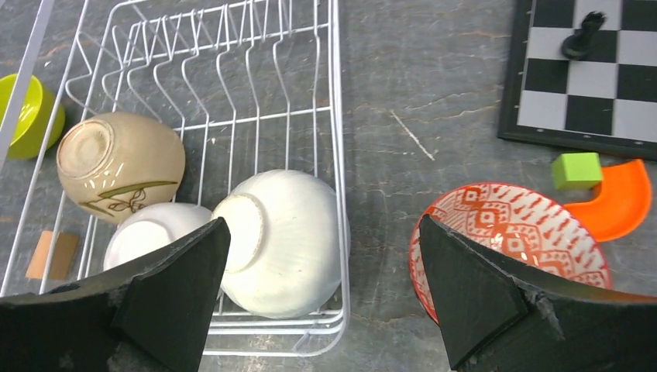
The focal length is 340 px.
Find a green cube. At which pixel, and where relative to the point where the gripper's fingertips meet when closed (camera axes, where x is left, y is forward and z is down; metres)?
[576,170], offset (-0.202, 0.116, -0.030)

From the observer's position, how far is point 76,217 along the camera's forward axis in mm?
389

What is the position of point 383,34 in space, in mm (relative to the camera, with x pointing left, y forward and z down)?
(-65, 378, -173)

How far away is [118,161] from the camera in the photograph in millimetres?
291

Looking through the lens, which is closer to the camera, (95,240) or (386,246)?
(386,246)

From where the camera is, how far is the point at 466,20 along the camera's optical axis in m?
0.361

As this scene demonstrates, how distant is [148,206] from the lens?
0.300 meters

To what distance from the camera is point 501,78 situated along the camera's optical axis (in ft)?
1.084

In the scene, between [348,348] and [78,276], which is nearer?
[348,348]

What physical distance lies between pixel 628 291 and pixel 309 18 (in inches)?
16.17

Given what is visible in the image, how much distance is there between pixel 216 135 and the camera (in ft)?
1.256

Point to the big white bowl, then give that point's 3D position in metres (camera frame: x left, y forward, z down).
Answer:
(287, 241), at (0.026, 0.221, 0.036)

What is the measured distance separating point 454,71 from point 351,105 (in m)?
0.111

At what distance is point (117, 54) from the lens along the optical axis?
46.6 cm

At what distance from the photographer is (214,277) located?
13.0cm

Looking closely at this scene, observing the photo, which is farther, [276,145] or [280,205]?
[276,145]

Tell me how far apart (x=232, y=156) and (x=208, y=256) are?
10.22 inches

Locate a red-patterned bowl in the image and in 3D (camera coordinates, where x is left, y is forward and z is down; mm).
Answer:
[511, 233], at (-142, 255, 36)

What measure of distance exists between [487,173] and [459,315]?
231 mm

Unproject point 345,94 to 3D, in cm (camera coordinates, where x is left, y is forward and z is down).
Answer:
(-2.1, 36.3, -10.1)
